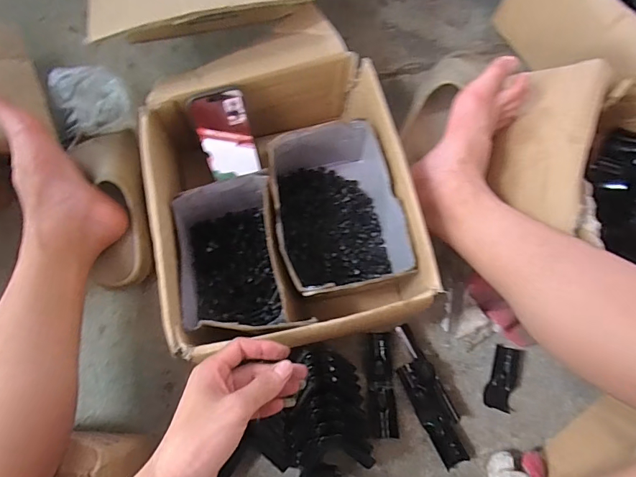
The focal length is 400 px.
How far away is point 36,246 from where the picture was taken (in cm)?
44.5

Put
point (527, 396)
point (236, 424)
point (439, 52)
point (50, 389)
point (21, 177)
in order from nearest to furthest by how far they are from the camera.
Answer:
point (236, 424) → point (50, 389) → point (21, 177) → point (527, 396) → point (439, 52)

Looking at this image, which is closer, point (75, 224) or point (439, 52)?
point (75, 224)

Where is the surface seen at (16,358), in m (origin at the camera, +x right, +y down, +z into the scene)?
(-0.303, 0.121, 0.384)

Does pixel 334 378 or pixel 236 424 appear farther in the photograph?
pixel 334 378

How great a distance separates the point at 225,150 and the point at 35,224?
248mm

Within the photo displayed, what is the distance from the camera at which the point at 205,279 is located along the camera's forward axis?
529 mm

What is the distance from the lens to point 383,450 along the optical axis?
513mm

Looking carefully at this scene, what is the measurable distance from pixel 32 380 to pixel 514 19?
2.675 feet

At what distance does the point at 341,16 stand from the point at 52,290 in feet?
2.06

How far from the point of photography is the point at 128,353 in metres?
0.53

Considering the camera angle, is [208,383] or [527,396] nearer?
[208,383]

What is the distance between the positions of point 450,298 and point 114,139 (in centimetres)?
53.0

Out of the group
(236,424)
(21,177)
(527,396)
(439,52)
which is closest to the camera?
(236,424)

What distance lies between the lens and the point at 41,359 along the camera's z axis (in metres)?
0.40

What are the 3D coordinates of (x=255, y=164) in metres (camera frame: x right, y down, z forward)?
(-0.090, -0.106, 0.567)

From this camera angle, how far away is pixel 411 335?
1.807ft

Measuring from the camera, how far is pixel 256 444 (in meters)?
0.49

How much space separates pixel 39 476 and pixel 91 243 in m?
0.25

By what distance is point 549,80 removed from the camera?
0.56m

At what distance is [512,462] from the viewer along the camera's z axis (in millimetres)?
496

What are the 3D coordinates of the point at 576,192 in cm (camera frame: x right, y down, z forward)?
(30.0, -5.4, 48.7)

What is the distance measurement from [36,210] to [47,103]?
8.77 inches
